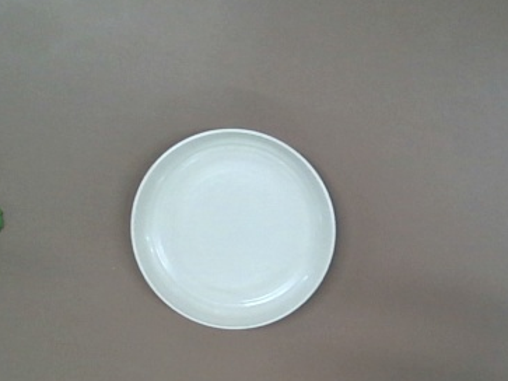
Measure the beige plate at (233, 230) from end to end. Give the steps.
Real span ~ 20.1 cm
Endpoints: (130, 229), (336, 229)
Apparent span = 336 - 130 = 206 px
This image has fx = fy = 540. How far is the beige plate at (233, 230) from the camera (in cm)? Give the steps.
Distance from the camera = focal length * real span / apparent span = 540 * 20.1 / 206 = 52.7 cm
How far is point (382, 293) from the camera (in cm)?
56.6
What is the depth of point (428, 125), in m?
0.527
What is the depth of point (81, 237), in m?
0.557
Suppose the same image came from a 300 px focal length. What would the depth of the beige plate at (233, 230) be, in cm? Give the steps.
Distance from the camera = focal length * real span / apparent span = 300 * 20.1 / 206 = 29.3 cm
